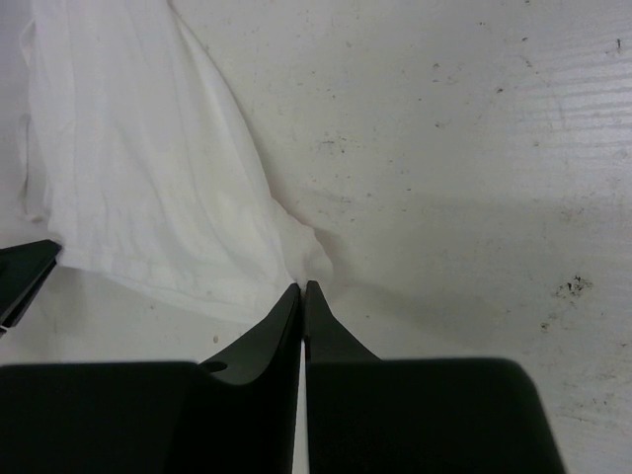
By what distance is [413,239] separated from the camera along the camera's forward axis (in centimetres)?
16.7

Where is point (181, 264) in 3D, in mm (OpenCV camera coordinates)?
(-90, 15, 255)

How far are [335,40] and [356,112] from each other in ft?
0.115

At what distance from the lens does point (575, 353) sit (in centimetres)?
13.8

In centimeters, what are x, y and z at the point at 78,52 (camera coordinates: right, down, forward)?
(-18.7, -14.7, 30.0)

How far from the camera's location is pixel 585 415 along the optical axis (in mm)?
138

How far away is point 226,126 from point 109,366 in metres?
0.201

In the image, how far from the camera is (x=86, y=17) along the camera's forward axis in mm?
287

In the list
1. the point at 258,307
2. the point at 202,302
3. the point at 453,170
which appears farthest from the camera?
the point at 202,302

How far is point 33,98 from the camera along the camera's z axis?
1.166ft

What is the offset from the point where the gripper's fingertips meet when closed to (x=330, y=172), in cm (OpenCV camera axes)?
(1.1, -5.2, 3.8)

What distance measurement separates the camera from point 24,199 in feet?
1.321

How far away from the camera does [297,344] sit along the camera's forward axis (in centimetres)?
8.9

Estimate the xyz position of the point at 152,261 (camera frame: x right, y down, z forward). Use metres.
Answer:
(-0.117, 0.015, 0.275)

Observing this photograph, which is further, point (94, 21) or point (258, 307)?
point (94, 21)

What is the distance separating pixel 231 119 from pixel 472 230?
0.460 ft

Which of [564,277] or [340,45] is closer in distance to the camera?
[564,277]

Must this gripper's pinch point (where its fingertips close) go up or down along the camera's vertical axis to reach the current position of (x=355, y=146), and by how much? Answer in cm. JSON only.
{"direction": "up", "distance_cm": 6.2}

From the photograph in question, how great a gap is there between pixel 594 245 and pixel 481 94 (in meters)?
0.067

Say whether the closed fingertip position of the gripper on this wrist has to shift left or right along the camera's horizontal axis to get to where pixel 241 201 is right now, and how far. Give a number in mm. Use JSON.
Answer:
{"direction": "left", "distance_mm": 38}

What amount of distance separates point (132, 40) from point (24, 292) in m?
0.210

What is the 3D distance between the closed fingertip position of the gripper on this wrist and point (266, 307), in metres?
0.074

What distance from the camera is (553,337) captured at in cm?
14.1

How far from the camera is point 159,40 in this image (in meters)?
0.244

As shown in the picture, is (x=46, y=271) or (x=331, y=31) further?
(x=46, y=271)

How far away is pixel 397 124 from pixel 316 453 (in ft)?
0.507

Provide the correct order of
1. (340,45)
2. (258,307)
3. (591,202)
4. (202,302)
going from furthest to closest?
(202,302) > (258,307) > (340,45) > (591,202)
